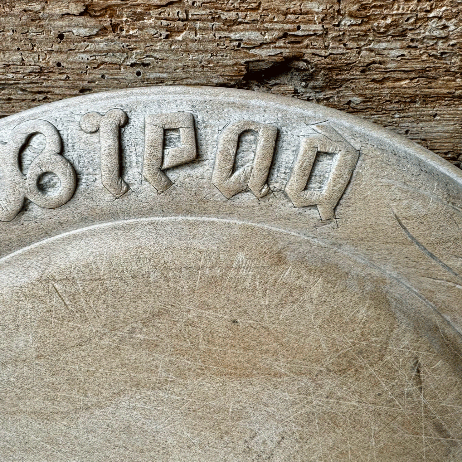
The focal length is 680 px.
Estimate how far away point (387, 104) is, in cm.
23.5
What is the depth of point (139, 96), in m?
0.206
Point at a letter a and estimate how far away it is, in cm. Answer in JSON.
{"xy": [250, 170], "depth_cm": 20.4}
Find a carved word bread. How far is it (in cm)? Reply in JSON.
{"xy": [168, 161], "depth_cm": 20.4}
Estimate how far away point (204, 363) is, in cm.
20.7
